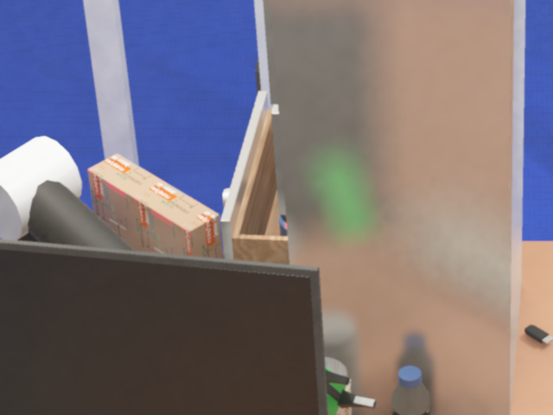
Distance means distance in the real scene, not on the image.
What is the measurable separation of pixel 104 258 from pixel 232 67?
9.895 feet

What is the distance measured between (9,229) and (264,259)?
13.60 inches

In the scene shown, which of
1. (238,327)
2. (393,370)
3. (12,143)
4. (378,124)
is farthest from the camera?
(12,143)

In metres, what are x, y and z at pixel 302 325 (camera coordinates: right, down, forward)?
(0.029, 0.131, 2.157)

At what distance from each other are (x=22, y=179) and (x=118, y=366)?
1.274ft

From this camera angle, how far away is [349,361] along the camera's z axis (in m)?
2.572

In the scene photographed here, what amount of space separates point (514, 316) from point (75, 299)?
2.286 feet

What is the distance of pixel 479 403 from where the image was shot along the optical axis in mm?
2580

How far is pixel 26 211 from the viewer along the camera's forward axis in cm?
253.6

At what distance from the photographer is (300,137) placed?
237.4 cm

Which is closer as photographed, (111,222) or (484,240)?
(484,240)

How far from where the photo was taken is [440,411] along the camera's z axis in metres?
2.599

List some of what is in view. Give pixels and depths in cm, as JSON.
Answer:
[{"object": "bottle", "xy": [410, 393], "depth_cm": 252.1}]

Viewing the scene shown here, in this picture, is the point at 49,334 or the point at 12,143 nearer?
the point at 49,334

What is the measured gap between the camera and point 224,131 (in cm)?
489.6

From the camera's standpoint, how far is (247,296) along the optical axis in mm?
2151

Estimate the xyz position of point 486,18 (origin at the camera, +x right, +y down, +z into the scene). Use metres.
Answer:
(0.243, -0.218, 2.237)

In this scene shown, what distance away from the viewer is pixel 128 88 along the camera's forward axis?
451.9 centimetres
